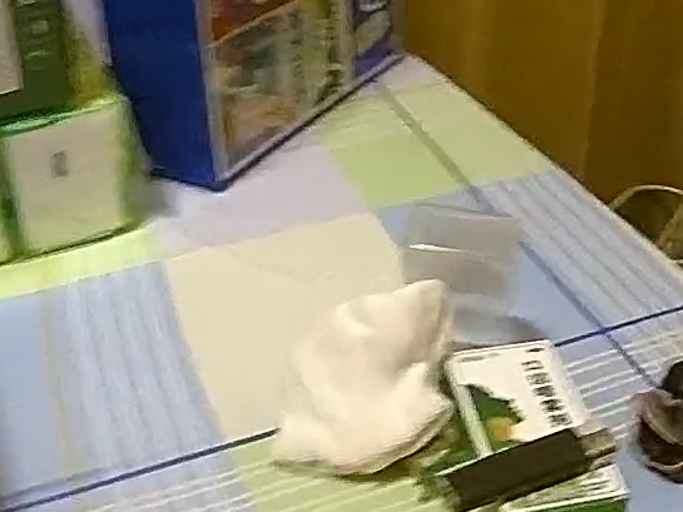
1. To pick up the white cloth, how wide is it across? Reply in plain English.
To grasp the white cloth, the gripper must open about 7.3 cm.
